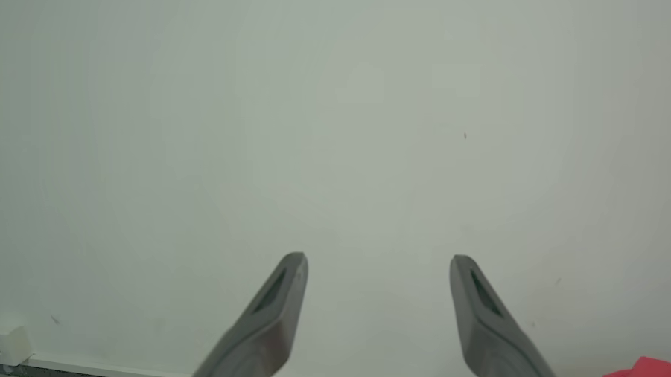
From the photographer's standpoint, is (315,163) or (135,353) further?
(135,353)

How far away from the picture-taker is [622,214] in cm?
51.4

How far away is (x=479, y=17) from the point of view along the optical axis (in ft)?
1.707

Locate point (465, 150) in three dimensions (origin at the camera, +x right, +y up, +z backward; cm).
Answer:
(20.2, 6.0, -55.9)

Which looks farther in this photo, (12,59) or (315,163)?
(12,59)

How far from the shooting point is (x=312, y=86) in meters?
0.600

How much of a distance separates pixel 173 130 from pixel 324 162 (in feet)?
0.875

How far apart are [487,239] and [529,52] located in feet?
0.936

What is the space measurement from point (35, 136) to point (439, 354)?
859mm

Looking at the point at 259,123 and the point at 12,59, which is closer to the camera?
the point at 259,123

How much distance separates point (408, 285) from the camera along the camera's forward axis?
0.629 m

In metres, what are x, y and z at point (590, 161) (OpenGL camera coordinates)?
(0.384, 0.044, -0.513)

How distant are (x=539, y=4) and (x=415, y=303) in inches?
19.64

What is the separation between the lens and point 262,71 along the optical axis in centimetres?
61.5

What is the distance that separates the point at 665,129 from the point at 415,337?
0.526 m

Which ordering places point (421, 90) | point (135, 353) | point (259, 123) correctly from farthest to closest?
1. point (135, 353)
2. point (259, 123)
3. point (421, 90)

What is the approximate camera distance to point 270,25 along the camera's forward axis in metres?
0.597

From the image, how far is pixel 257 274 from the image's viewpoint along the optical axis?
69.8cm

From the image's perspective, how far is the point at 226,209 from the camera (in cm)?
68.3

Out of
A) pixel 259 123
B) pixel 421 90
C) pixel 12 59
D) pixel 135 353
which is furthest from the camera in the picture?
pixel 135 353

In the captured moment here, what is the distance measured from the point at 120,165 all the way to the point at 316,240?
0.379 meters

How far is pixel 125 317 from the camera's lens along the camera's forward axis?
31.44 inches

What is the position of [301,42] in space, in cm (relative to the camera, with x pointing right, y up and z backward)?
(-4.9, 21.7, -59.0)
